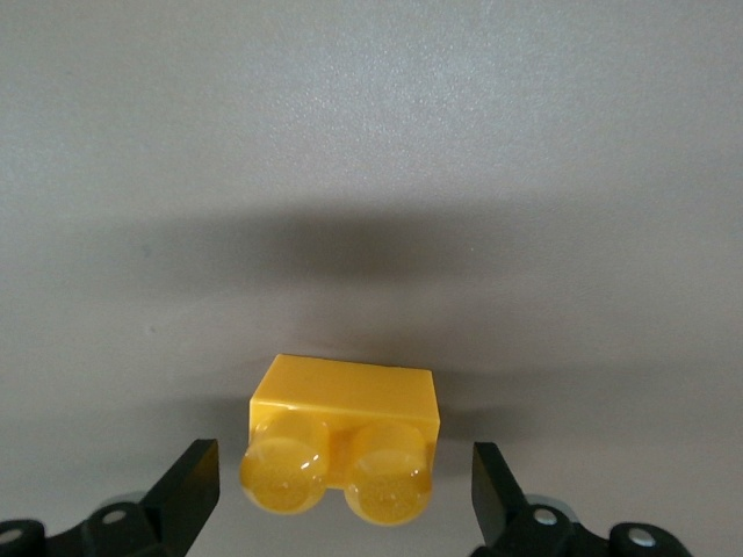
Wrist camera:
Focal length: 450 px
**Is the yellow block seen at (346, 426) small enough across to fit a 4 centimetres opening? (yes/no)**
No.

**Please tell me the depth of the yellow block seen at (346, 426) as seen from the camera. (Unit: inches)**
6 inches.

